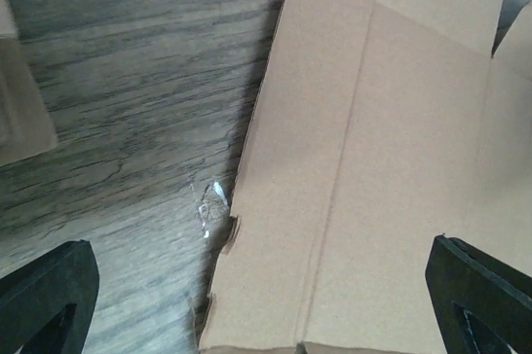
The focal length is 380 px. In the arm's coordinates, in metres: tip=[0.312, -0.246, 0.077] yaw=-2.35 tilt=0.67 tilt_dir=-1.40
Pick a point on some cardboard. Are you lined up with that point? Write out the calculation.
Cardboard: pixel (396, 137)
Spot straight below the gripper: (194, 224)
Gap right in the picture ≈ 0.108 m
Gap up in the picture ≈ 0.037 m
Picture right, in the arm's axes = (cos(yaw), sin(yaw)) = (cos(-2.35), sin(-2.35)) = (-0.703, -0.711)
Picture up, in the arm's axes = (-sin(yaw), cos(yaw)) = (0.711, -0.703)
Move = gap right · picture right + gap up · picture up = 0.108 · (-0.703, -0.711) + 0.037 · (0.711, -0.703) = (-0.050, -0.103) m
New position = tip + move = (0.312, -0.246) + (-0.050, -0.103) = (0.262, -0.349) m
Distance to move = √((-0.050)² + (-0.103)²) = 0.114 m
Lined up (within 0.02 m)? 0.114 ≥ 0.02, so no
